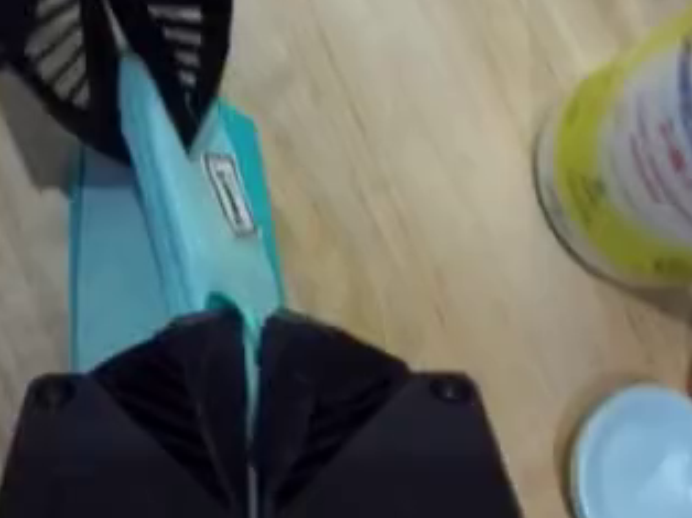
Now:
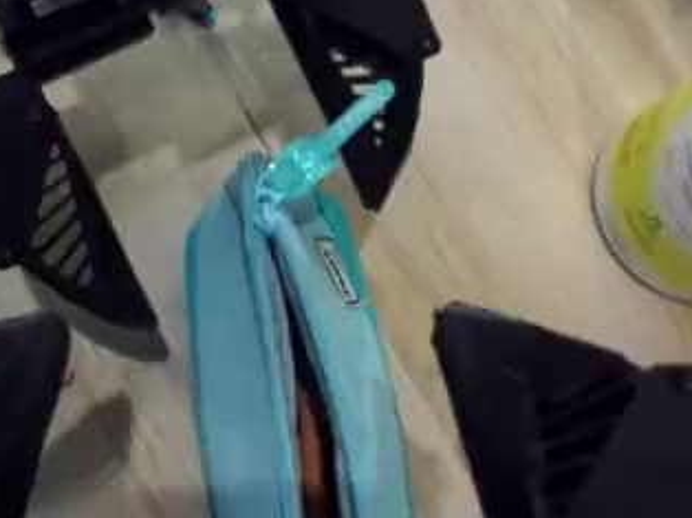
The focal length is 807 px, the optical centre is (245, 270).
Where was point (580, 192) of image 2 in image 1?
[522, 154]
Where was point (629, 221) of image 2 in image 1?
[570, 186]
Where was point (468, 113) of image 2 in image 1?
[409, 52]
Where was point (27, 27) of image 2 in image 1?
out of view
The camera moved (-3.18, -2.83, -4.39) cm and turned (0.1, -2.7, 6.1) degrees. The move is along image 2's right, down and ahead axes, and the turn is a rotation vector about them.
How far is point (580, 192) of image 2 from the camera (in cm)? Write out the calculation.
Same point in image 1: (522, 154)
Lens distortion: small
Corrected for the turn = (522, 154) rotated by (-0.1, 2.7, -6.1) degrees = (551, 122)
Parallax in y = 122 - 192 = -70 px
Pixels from centre = 122 - 270 = -148 px
Depth = (focal length * move down - pixels from centre * move ahead) / parallax = (807 * (-2.83) - (-148) * (-4.39)) / (-70) = (-2283.81 - 649.72) / (-70) = -2933.53 / (-70) = 41.9 cm
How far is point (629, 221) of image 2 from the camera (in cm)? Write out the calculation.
Same point in image 1: (570, 186)
Lens distortion: small
Corrected for the turn = (570, 186) rotated by (-0.1, 2.7, -6.1) degrees = (604, 149)
Parallax in y = 149 - 221 = -72 px
Pixels from centre = 149 - 270 = -121 px
Depth = (focal length * move down - pixels from centre * move ahead) / parallax = (807 * (-2.83) - (-121) * (-4.39)) / (-72) = (-2283.81 - 531.19) / (-72) = -2815 / (-72) = 39.1 cm
